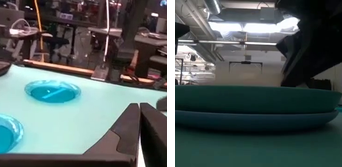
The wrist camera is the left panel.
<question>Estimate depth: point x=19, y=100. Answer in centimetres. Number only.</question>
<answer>57.6</answer>
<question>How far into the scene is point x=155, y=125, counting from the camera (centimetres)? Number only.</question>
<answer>7.6</answer>
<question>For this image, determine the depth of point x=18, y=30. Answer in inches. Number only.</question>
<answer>89.5</answer>
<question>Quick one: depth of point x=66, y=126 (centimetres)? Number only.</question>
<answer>47.9</answer>
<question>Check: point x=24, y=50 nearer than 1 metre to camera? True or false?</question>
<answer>False</answer>
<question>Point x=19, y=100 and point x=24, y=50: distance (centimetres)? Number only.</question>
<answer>222.7</answer>
